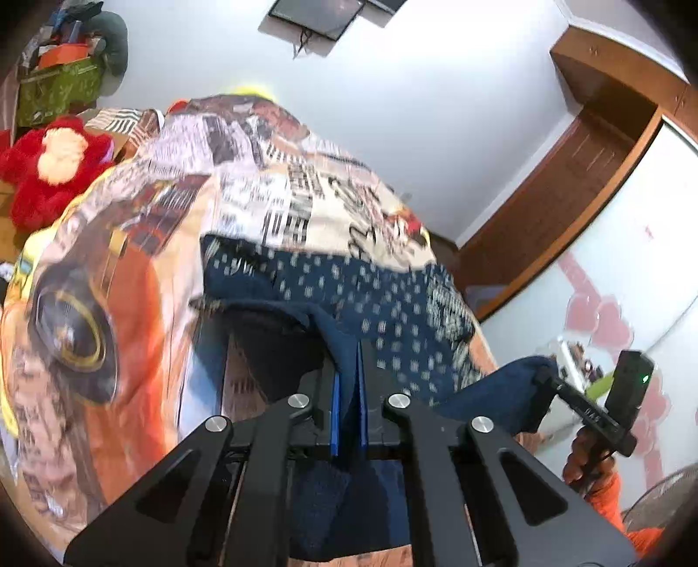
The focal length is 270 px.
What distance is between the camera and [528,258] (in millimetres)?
1795

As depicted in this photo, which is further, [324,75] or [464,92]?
[464,92]

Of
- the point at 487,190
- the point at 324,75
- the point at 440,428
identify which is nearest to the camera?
the point at 440,428

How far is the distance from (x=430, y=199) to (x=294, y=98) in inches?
51.84

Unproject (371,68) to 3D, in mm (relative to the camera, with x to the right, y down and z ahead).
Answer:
(122, -1208, 1163)

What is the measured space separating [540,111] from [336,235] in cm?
228.7

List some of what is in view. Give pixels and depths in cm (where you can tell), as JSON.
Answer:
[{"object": "red plush toy", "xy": [48, 170]}, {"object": "large dark blue garment", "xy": [384, 301], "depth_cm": 39.1}]

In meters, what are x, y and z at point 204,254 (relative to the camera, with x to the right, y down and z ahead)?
(-0.218, -0.041, 0.361)

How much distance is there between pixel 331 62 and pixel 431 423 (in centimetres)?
161.5

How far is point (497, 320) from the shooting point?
139.7 cm

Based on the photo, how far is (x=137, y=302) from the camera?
0.811 feet

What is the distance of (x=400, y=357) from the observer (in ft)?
1.066

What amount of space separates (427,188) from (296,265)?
1851mm

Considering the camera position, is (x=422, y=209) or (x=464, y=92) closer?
(x=464, y=92)

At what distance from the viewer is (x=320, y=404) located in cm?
8.2

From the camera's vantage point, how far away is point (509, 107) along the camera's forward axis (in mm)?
1433

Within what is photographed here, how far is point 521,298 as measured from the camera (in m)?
1.288

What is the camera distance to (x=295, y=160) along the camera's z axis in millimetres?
668
